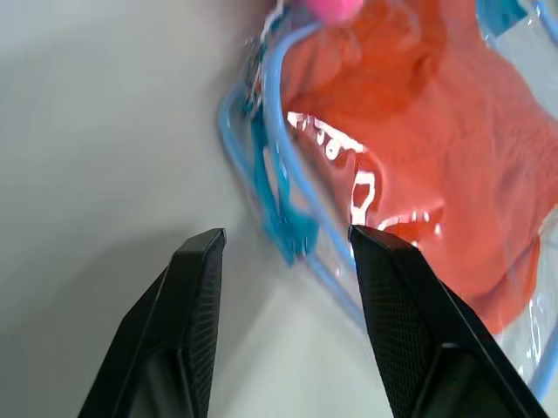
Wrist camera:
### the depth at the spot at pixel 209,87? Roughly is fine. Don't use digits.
thirteen centimetres

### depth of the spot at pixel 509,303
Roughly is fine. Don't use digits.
sixteen centimetres

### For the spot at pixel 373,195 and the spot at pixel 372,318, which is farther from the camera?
the spot at pixel 373,195

